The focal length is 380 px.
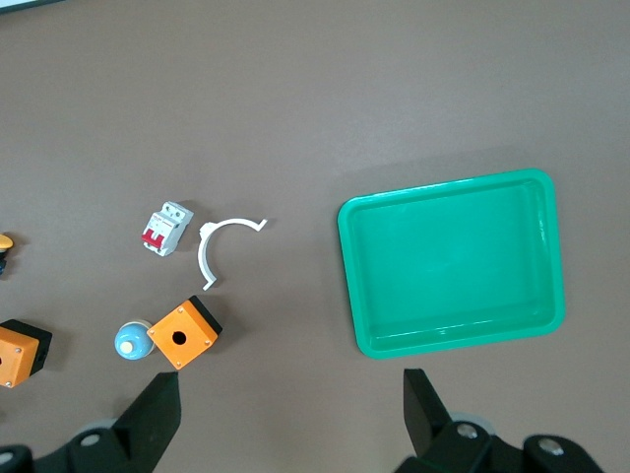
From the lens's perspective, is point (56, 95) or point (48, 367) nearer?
point (56, 95)

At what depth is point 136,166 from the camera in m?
0.613

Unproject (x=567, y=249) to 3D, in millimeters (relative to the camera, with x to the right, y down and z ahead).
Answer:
(402, 19, 608)

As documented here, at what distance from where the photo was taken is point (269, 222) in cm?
61.8

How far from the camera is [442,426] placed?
11.2 cm

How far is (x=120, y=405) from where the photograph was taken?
26.30 inches

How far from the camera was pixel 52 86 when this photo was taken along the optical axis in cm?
60.1

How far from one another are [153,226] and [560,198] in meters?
0.632

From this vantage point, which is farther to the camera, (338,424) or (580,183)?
(338,424)

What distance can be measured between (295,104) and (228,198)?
182 mm

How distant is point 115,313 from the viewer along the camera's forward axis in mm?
646

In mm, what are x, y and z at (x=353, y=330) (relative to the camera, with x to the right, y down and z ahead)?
(61, 154, 636)

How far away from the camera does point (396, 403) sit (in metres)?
0.651

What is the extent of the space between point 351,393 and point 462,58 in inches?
22.37

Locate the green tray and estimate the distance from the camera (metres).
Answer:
[453, 264], 0.615 metres

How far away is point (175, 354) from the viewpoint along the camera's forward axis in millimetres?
583

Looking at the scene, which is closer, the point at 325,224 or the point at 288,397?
the point at 325,224

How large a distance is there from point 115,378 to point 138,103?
46.9 cm
